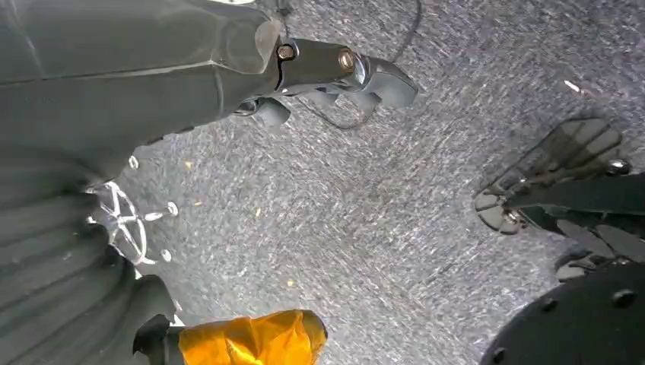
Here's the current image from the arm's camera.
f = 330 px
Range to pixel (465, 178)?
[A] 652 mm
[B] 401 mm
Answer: A
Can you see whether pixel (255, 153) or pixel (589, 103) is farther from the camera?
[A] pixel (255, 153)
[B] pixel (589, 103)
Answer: A
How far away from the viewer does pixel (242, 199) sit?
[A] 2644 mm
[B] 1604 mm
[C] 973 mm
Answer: C
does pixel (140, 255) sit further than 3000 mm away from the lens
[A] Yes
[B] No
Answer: B
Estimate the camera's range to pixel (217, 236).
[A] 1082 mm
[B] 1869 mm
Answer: A
